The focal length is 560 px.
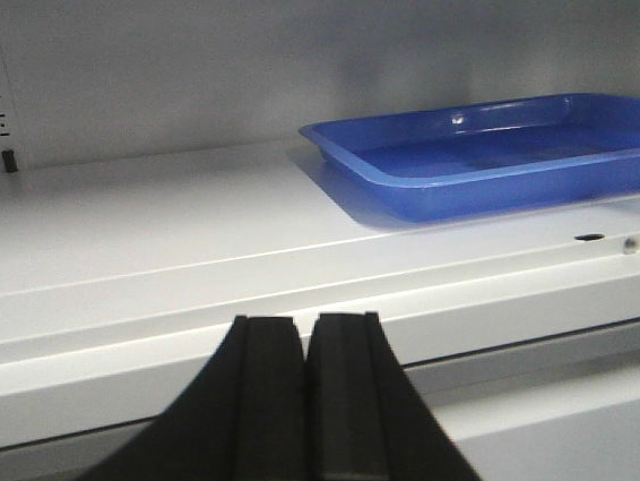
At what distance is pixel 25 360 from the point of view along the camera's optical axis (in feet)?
0.791

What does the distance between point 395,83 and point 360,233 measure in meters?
0.390

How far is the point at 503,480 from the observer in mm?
292

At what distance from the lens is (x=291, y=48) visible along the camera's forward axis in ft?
2.062

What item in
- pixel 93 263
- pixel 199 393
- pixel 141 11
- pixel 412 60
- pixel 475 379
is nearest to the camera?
pixel 199 393

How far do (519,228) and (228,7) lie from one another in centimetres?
42.6

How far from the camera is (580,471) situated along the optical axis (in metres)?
0.303

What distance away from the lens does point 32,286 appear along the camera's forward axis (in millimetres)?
298

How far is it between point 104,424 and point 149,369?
30 mm

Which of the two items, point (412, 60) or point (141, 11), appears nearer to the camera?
point (141, 11)

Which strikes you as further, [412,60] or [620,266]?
[412,60]

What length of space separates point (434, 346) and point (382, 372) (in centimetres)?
17.5

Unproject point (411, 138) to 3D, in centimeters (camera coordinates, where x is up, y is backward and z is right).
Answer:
(10.2, -55.8, 9.2)

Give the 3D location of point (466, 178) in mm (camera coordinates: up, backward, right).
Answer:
(36, -321, 84)

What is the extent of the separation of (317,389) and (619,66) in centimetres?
80.9

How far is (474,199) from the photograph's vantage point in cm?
33.5

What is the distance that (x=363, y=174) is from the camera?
350 mm

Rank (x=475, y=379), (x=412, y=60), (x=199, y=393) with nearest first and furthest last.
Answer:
(x=199, y=393)
(x=475, y=379)
(x=412, y=60)

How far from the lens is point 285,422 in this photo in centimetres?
8.2

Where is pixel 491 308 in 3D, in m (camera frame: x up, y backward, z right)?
(-0.031, -0.263, 0.079)

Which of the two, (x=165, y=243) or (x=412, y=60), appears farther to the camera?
(x=412, y=60)

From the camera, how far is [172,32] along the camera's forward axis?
59.1 cm

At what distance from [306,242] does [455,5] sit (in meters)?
0.468
